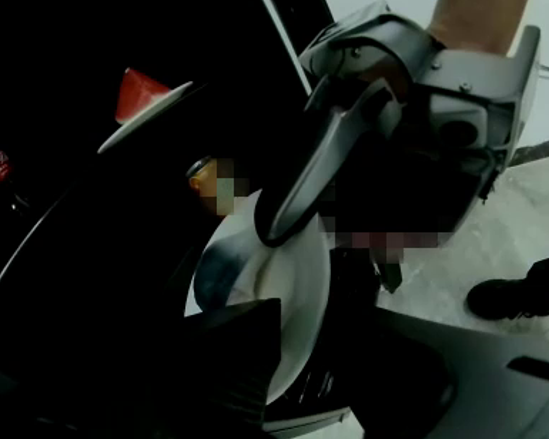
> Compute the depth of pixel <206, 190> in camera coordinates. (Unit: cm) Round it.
Its depth is about 33 cm.
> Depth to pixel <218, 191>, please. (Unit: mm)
Depth: 336 mm.
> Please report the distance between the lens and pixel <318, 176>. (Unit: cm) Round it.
It's 11 cm away.
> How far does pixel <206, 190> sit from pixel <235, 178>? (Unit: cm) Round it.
roughly 6 cm
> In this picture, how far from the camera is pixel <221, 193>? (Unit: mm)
The depth is 340 mm.
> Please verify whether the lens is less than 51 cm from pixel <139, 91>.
Yes.
